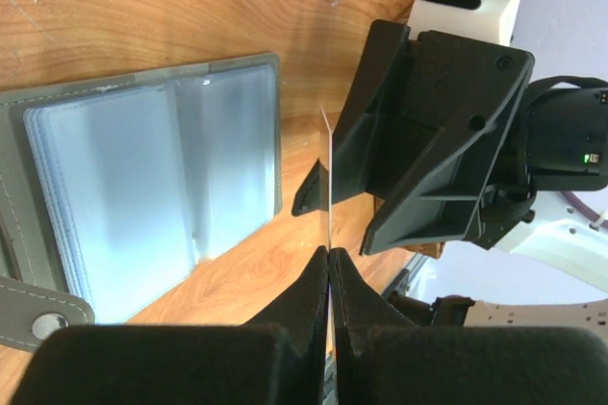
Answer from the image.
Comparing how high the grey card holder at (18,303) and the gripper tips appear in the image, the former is lower.
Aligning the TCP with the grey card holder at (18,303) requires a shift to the left.
